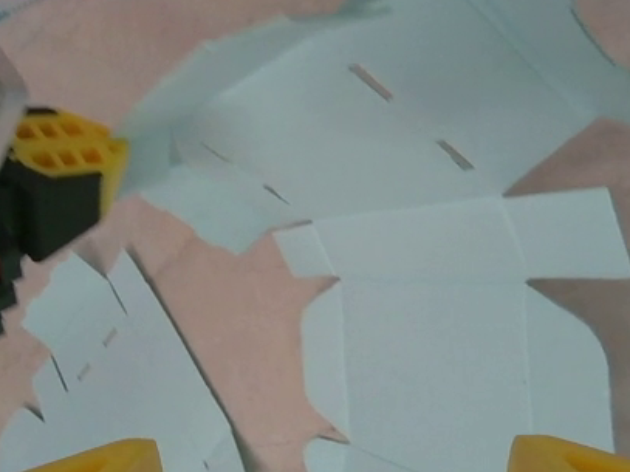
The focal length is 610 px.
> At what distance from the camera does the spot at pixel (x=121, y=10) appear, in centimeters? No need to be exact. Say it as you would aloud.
Fifty-nine centimetres.
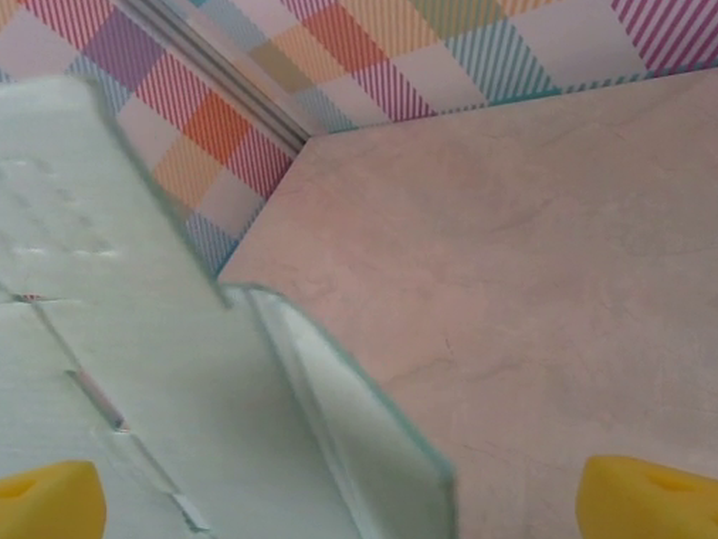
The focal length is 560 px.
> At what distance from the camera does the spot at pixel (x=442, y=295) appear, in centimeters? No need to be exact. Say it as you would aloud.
Forty-seven centimetres.
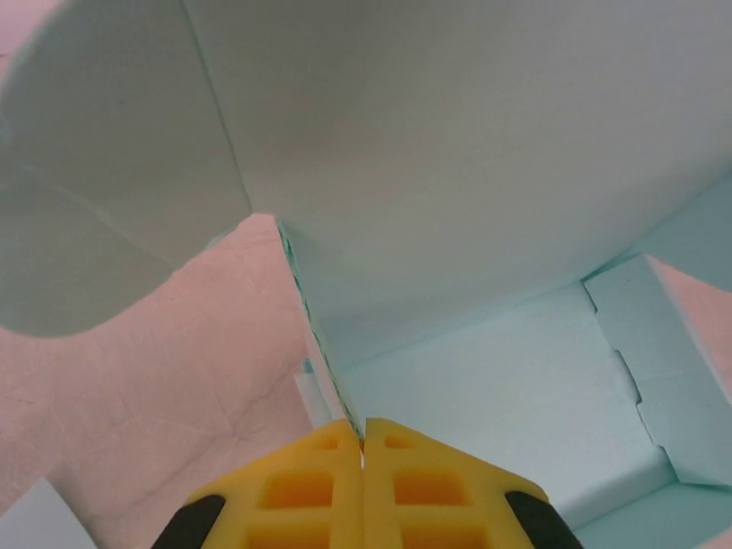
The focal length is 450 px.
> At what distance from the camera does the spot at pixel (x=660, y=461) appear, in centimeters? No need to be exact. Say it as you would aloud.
Twenty-one centimetres.
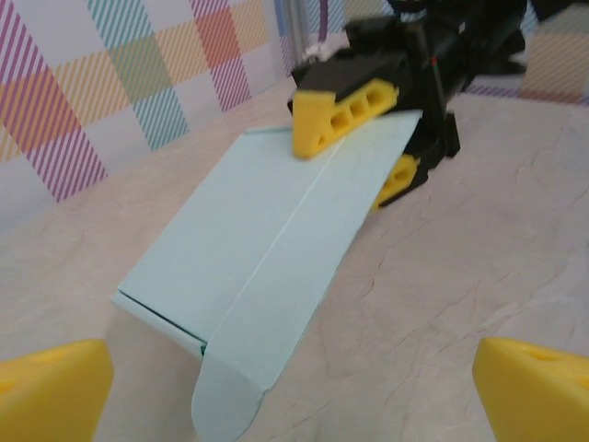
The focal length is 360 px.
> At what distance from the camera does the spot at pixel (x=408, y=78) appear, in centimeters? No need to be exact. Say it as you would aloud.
Twenty centimetres.
